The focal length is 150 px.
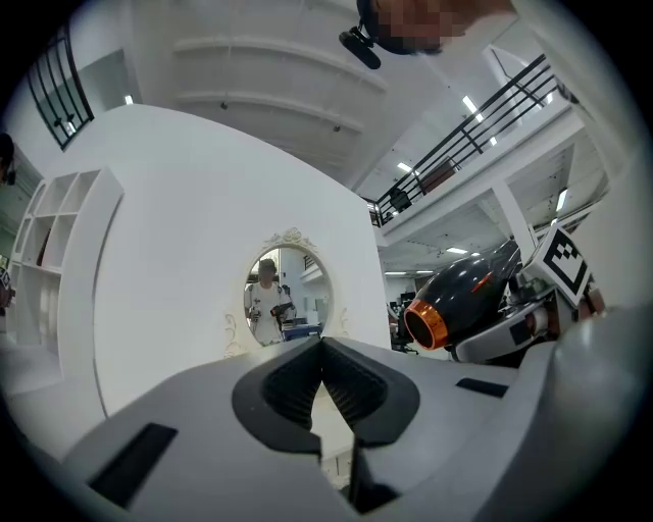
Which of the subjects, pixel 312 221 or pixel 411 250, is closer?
pixel 312 221

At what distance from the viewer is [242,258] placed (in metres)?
0.703

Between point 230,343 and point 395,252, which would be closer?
point 230,343

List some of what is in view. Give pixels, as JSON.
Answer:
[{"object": "oval mirror", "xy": [289, 296]}, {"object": "dryer", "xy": [463, 296]}]

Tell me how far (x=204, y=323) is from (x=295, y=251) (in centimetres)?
58.6

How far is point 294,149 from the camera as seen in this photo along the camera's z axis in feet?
13.844

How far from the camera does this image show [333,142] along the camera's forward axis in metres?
4.039

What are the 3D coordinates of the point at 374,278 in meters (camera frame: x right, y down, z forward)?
(0.361, 0.126, 1.061)

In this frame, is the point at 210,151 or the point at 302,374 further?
the point at 210,151

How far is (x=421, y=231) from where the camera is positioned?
2917 millimetres

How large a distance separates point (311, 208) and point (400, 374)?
104.1 cm

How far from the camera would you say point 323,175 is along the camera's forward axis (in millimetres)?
1203

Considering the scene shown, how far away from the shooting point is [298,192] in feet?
3.305

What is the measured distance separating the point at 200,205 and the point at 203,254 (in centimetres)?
29.5

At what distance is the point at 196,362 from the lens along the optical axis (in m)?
0.480

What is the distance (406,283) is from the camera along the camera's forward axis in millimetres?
5823

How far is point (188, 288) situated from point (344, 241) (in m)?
0.925

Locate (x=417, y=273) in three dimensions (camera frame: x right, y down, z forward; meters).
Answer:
(3.827, 0.516, 5.722)
